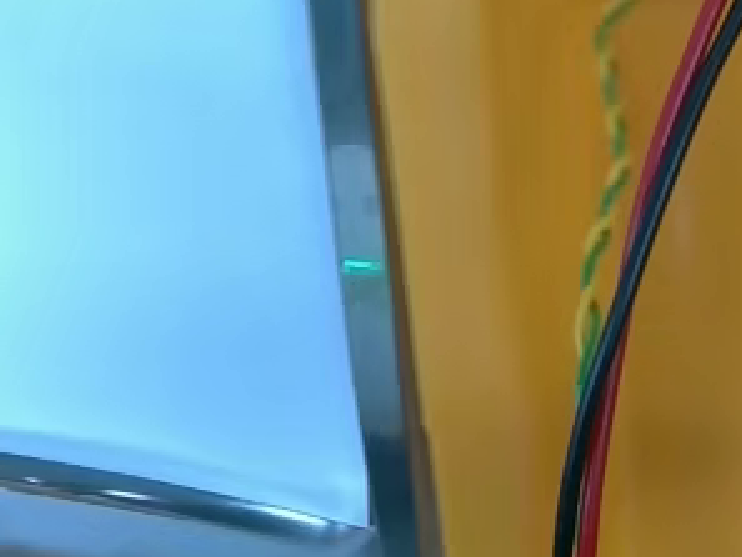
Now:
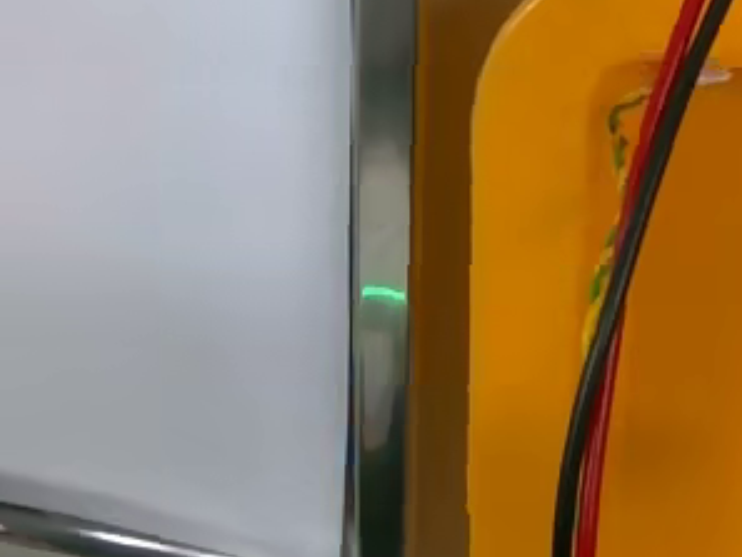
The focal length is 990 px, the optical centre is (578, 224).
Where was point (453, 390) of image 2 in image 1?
hidden
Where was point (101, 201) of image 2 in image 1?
[114, 169]
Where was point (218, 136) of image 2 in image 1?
[210, 94]
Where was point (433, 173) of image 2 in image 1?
hidden
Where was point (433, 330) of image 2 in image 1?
hidden
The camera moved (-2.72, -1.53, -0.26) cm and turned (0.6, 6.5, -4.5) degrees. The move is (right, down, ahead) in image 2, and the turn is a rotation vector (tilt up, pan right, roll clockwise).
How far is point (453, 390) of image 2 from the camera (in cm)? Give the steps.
In image 1: hidden, so can't triangulate
Depth by eye: about 23.3 cm
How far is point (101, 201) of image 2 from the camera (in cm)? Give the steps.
In image 1: (114, 169)
Lens distortion: small
Without the rotation = (114, 169) rotated by (-0.6, -6.5, 4.5) degrees = (-25, 133)
Disparity in x = -25 - 101 = -126 px
Pixels from centre = -25 - 578 = -603 px
Depth = (focal length * move right - pixels from centre * move ahead) / disparity = (990 * (-2.72) - (-603) * (-0.26)) / (-126) = (-2692.8 - 156.78) / (-126) = -2849.58 / (-126) = 22.6 cm
